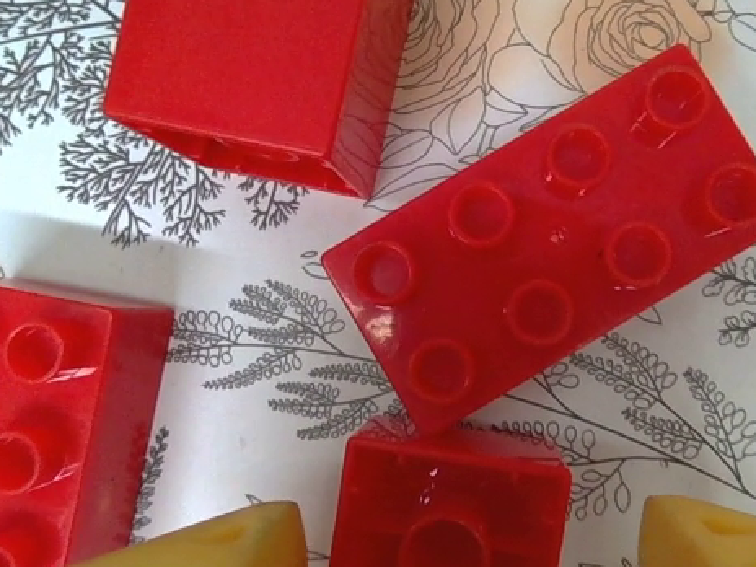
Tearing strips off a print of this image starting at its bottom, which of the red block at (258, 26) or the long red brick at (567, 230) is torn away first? The long red brick.
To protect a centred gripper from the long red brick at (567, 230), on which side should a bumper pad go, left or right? Right.
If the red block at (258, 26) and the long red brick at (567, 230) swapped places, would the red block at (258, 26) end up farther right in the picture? Yes.
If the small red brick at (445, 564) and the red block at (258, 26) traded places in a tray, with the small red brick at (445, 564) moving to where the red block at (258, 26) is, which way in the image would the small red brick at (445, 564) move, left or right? Left.
